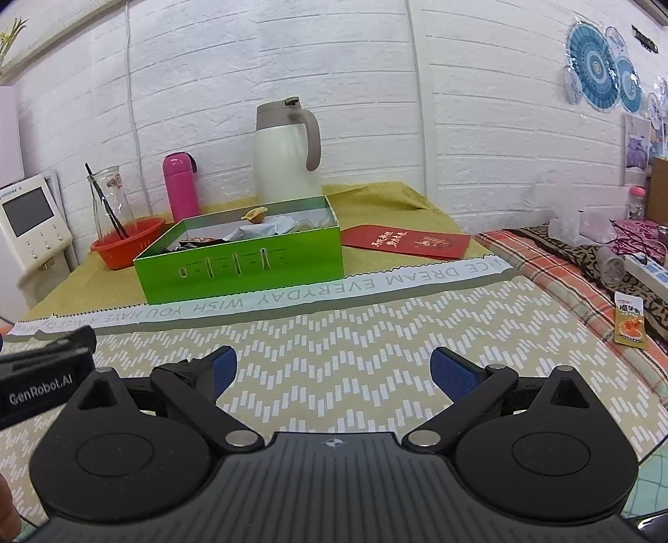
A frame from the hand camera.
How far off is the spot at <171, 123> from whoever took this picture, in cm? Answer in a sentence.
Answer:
The depth of the spot at <171, 123> is 56.7cm.
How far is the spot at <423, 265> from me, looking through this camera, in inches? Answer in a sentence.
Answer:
The z-distance from the camera to the spot at <423, 265> is 15.4in.
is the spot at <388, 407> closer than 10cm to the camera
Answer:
No.
